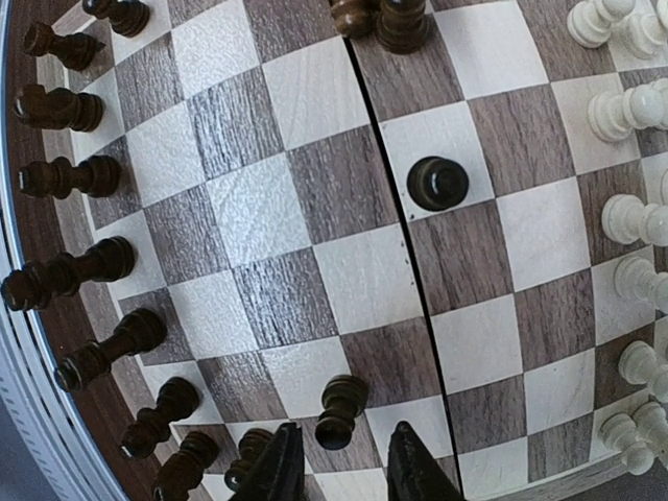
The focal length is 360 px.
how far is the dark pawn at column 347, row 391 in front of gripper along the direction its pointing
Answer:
0.7 inches
